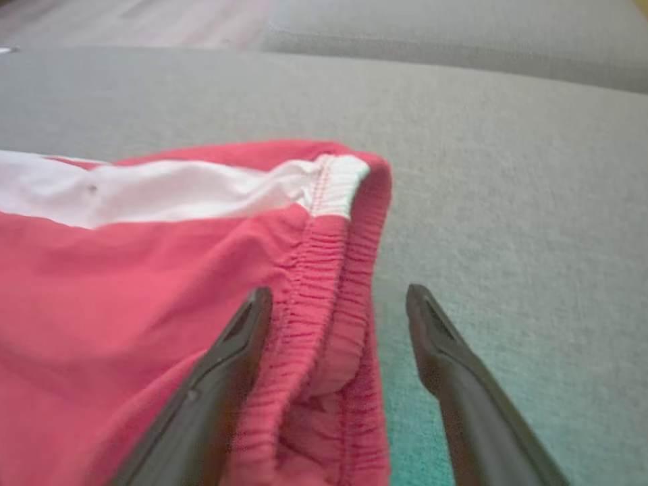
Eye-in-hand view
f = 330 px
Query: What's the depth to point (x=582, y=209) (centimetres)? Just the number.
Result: 16.7
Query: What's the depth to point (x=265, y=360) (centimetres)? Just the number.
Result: 9.2
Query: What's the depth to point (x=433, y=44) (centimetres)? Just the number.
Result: 40.8
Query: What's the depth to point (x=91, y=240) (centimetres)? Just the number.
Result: 14.3
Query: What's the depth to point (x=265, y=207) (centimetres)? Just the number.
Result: 12.3
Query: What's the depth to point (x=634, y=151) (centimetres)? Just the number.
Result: 20.2
